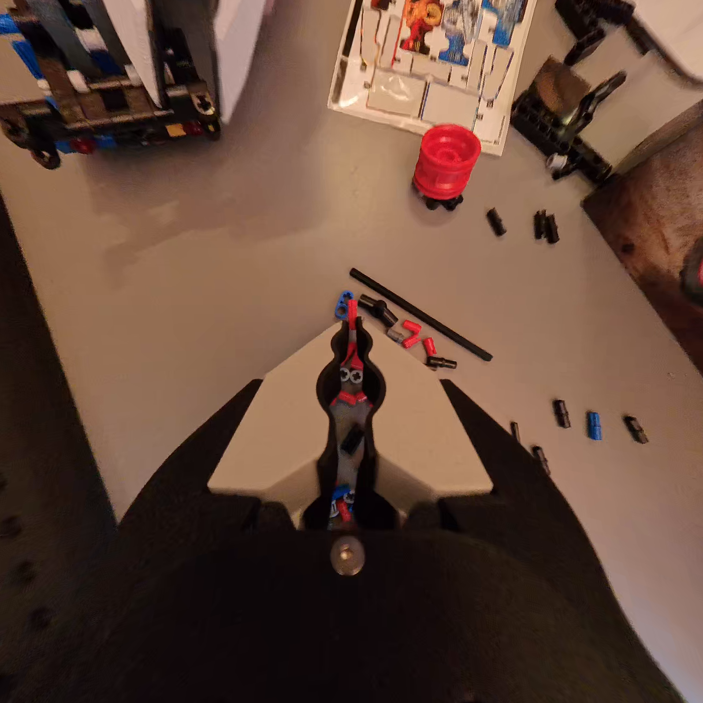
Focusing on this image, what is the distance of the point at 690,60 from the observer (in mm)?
184

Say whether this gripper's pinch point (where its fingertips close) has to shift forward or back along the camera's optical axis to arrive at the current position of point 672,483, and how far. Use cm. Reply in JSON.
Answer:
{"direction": "forward", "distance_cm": 2.6}

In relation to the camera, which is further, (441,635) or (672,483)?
(672,483)

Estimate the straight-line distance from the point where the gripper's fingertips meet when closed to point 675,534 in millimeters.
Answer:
232

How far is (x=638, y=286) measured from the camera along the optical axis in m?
0.181

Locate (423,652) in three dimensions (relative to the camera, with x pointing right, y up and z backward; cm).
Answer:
(1.0, -4.1, -4.0)

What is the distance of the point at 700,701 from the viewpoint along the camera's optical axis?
0.571ft

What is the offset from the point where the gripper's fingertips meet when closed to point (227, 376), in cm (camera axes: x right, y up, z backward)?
(-6.9, -2.9, -1.0)

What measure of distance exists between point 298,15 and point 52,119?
150 millimetres

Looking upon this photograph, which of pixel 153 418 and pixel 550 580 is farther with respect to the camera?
pixel 153 418

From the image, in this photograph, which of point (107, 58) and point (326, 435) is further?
point (107, 58)

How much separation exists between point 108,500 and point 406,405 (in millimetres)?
172

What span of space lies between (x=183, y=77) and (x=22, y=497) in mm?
210

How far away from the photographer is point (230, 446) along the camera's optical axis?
7.2cm

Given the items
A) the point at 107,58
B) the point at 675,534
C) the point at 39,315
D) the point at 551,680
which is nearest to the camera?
the point at 551,680

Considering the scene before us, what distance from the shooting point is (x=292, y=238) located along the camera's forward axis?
16.8 cm

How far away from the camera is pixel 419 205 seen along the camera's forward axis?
0.571 feet

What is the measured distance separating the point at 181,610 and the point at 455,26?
28.4 cm

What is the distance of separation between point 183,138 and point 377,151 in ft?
0.361

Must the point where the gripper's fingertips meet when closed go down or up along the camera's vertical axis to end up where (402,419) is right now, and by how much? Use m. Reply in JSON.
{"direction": "down", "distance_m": 0.033}

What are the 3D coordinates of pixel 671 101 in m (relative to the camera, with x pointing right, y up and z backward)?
(0.202, 0.158, -0.186)

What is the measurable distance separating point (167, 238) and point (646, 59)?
0.314m

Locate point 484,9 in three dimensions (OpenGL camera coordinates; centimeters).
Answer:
(8.0, 20.6, -17.8)

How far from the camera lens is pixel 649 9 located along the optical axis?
0.183m

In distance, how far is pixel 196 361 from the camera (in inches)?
6.38

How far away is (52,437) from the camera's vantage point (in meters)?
0.144

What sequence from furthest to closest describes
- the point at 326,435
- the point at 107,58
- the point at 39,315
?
the point at 39,315 > the point at 107,58 > the point at 326,435
